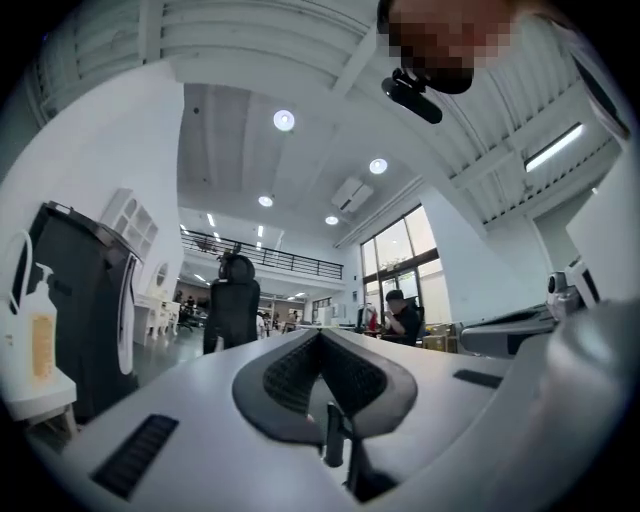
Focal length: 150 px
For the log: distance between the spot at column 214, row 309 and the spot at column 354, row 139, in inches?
Close to 193.9 inches.
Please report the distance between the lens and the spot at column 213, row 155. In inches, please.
Around 159.9 inches.
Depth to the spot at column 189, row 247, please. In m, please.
Maybe 4.755 meters.
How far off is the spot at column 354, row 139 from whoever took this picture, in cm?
Around 362.8 centimeters.
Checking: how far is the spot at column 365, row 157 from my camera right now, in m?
Its depth is about 4.061 meters.
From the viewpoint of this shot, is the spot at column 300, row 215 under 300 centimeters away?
No
